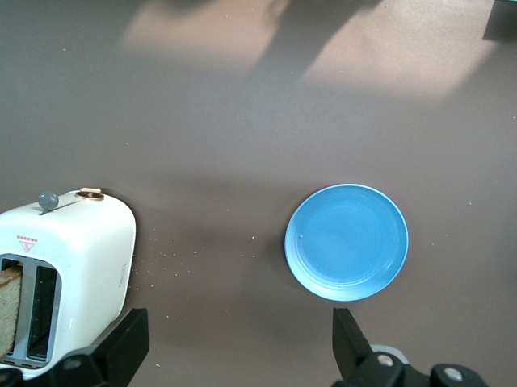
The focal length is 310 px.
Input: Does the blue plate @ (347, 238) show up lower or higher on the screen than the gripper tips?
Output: higher
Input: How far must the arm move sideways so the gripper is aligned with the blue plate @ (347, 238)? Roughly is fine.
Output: right: 6 inches
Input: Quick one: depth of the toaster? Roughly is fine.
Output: approximately 15 inches
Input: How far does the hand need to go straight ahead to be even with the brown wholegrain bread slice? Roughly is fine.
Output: approximately 8 inches
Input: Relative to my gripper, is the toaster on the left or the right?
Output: left
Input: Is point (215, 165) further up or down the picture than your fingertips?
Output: up
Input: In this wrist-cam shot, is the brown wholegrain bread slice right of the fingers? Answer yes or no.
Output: no
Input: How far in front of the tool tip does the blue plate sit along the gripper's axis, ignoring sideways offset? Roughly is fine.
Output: approximately 14 inches
